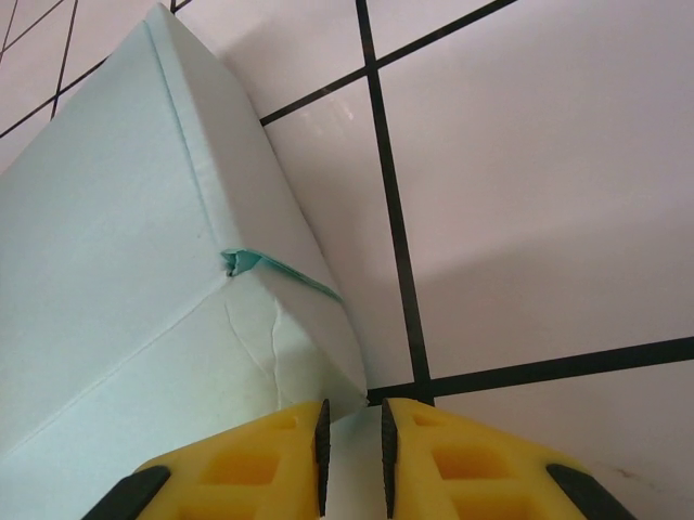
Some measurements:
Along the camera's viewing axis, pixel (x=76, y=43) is 27 centimetres out.
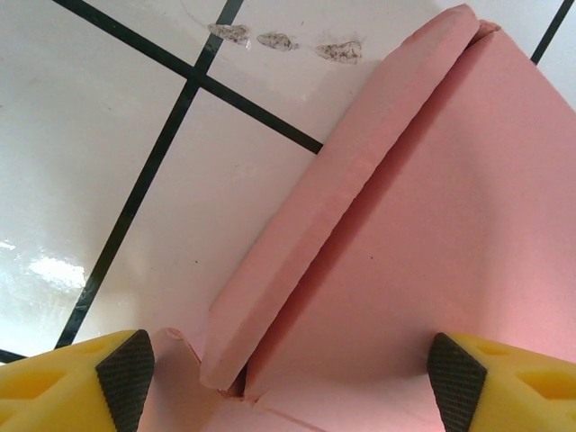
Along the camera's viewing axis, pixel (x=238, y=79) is 11 centimetres out.
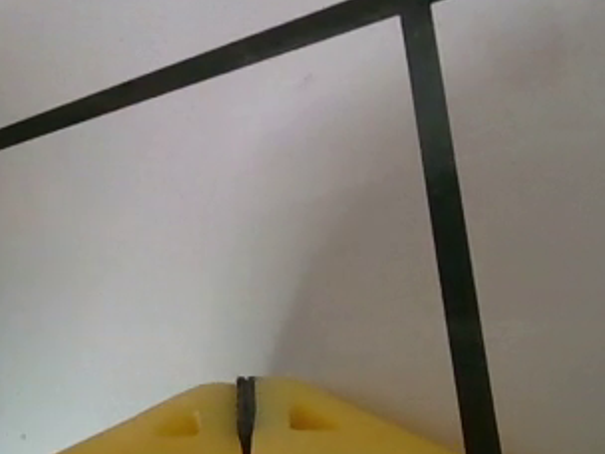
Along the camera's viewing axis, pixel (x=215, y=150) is 11 centimetres out.
